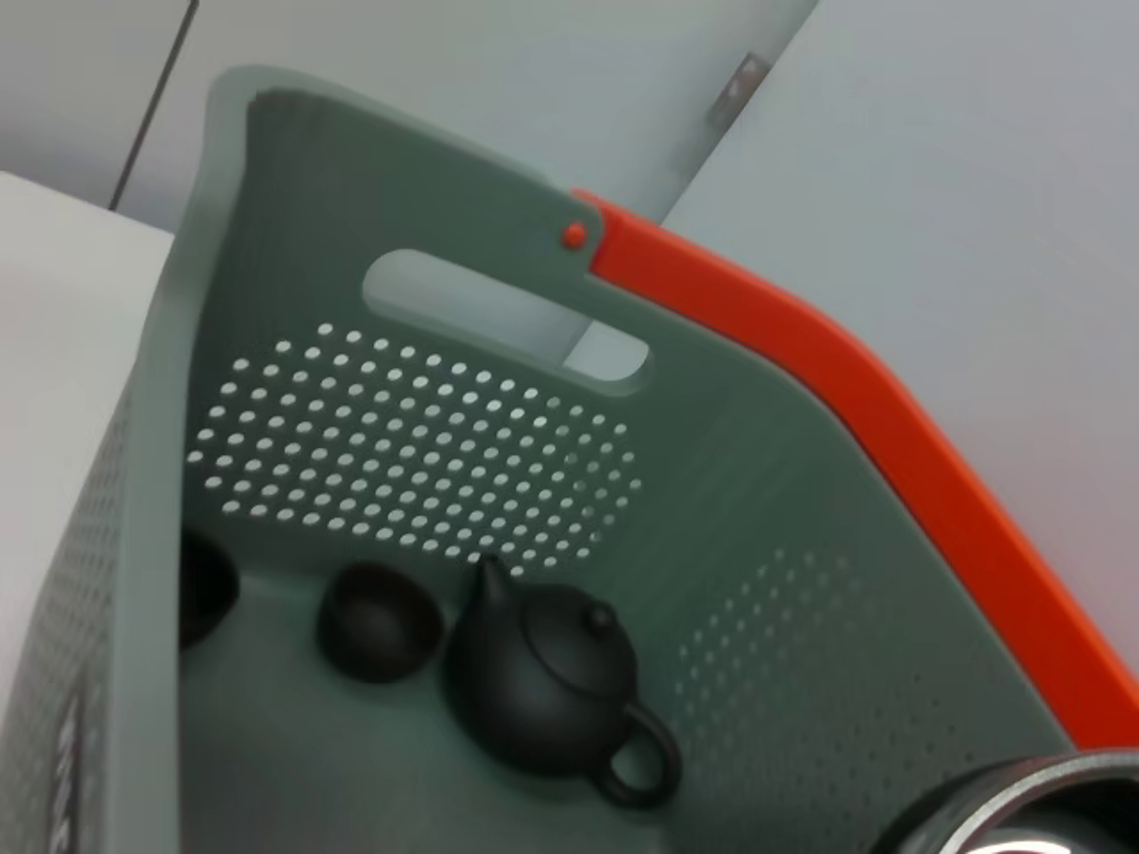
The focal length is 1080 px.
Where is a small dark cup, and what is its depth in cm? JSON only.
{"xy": [376, 621], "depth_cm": 41.3}
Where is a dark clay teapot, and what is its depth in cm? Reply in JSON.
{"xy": [552, 684], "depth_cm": 40.0}
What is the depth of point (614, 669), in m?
0.42
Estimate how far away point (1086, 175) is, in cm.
42.5
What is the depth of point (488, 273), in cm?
34.8
